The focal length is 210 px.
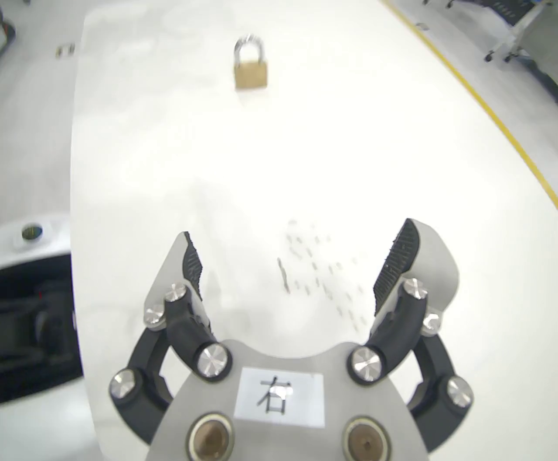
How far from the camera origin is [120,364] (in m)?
0.16

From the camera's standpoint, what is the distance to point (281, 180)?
0.23 meters

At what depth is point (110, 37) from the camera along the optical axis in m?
0.33

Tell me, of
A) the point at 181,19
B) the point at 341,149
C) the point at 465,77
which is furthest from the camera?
the point at 465,77

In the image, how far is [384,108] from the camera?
0.29m

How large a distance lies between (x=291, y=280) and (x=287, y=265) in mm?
15

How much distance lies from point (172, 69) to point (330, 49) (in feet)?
0.83

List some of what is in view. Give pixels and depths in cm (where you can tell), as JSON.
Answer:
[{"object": "dark scuffs", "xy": [314, 266], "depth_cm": 19.9}, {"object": "white label", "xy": [279, 394]}]

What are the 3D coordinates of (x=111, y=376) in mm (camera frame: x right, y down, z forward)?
(-141, 133, 158)

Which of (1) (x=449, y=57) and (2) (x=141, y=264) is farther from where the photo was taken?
(1) (x=449, y=57)

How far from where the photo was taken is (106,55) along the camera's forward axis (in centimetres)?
31.1

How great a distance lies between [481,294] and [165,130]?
1.318 feet

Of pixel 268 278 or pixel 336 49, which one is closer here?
pixel 268 278

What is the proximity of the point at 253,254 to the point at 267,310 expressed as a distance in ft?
0.17

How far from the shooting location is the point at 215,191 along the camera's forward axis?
22.6 centimetres

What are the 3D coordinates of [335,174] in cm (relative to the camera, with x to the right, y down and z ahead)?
(6.6, -5.0, 24.0)

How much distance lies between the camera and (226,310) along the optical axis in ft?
0.60

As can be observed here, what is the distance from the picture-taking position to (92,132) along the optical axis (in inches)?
9.87
